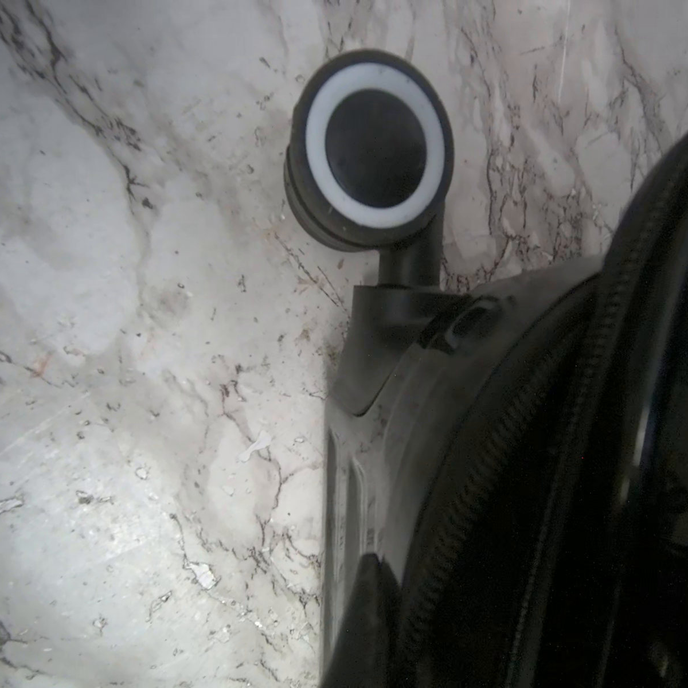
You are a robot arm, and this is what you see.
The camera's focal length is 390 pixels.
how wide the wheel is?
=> About 5.3 cm
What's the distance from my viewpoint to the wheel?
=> About 12.2 cm
